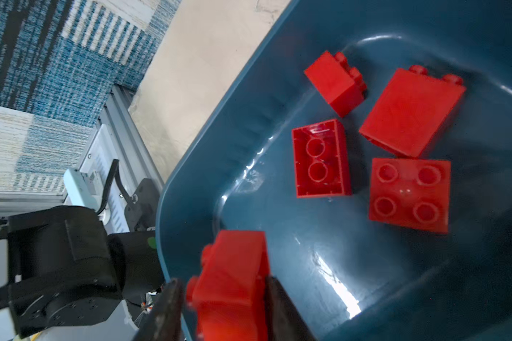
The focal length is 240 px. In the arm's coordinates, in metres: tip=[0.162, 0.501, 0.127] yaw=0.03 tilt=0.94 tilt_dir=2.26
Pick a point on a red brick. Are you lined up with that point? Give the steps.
Red brick: at (233, 298)
Spot straight below the gripper: (323, 260)
Gap right in the image: about 0.015 m, after correcting for the viewing angle (in raw pixels, the point is left of the landing spot)
Gap up in the image: about 0.005 m, after correcting for the viewing angle (in raw pixels, the point is below the landing spot)
Image right, in the arm's axes = (cos(yaw), sin(yaw)) = (cos(0.03), sin(0.03)) = (1.000, 0.030)
Image up, in the arm's axes = (-sin(yaw), cos(yaw)) = (-0.030, 1.000)
Move = gap right * image right + gap up * image up = 0.015 * (1.000, 0.030) + 0.005 * (-0.030, 1.000) = (0.015, 0.005) m
New position = tip + move = (0.162, 0.501) + (0.015, 0.005) = (0.177, 0.506) m
Distance to move = sqrt(0.015^2 + 0.005^2) = 0.016 m
Lined up (within 0.02 m)? 0.016 < 0.02, so yes
